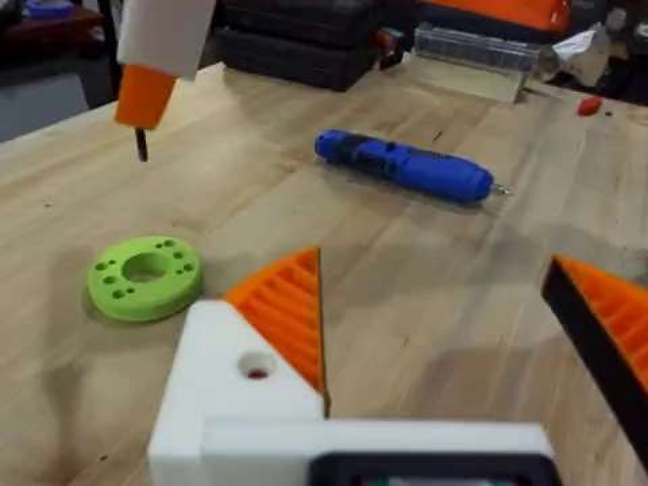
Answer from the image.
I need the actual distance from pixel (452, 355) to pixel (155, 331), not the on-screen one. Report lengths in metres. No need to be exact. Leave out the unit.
0.22

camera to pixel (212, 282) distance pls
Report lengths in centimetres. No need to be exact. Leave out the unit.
42

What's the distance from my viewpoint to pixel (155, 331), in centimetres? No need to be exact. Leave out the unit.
37

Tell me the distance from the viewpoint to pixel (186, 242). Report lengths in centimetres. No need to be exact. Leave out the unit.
46

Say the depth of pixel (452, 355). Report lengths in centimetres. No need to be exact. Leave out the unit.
37

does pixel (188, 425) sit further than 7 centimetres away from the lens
yep

